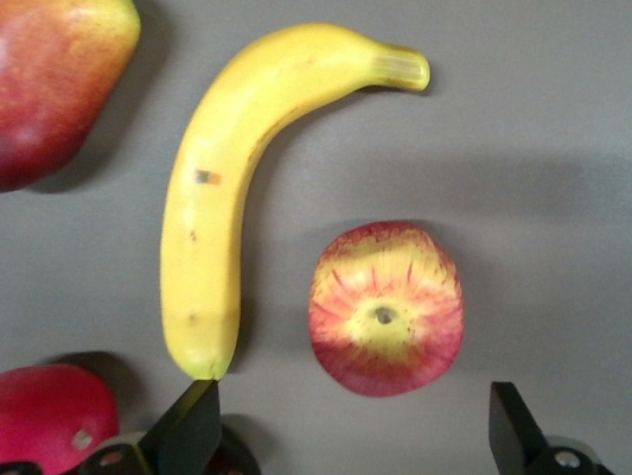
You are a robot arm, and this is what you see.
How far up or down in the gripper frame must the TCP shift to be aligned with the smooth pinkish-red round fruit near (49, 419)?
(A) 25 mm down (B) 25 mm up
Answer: (A) 25 mm down
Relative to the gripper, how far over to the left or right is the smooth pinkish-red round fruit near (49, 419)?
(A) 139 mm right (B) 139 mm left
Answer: (B) 139 mm left
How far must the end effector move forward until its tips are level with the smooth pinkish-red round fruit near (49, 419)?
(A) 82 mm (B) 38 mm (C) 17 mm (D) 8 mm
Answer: (B) 38 mm
